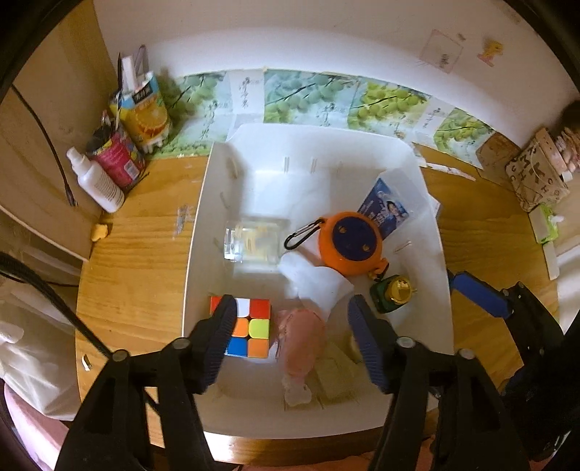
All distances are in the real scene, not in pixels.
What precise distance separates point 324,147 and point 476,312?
13.69 inches

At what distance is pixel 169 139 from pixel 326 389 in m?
0.451

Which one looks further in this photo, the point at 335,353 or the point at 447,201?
the point at 447,201

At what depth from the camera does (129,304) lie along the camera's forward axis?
0.231 meters

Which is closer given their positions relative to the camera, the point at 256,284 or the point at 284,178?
the point at 256,284

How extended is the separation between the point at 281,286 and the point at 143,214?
23.0 centimetres

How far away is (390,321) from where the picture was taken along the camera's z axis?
24.3 cm

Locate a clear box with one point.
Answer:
(254, 241)

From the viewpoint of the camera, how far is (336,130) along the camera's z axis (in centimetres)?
23.8

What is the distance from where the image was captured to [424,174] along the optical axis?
342 mm

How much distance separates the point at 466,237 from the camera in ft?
0.988

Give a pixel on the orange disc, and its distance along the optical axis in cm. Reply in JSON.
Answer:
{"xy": [350, 242], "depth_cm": 24.2}

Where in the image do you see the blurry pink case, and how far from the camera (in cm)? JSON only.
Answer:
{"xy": [303, 344], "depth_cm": 19.9}

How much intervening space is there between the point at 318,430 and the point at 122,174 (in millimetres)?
406

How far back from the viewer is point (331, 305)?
22.8cm

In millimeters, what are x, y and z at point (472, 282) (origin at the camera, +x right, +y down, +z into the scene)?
(139, 31, 127)

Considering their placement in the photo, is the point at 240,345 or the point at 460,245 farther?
the point at 460,245

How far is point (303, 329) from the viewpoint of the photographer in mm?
205

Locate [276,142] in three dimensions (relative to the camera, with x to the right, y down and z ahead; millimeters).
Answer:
(-18, -124, 259)

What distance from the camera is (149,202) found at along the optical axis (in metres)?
0.287
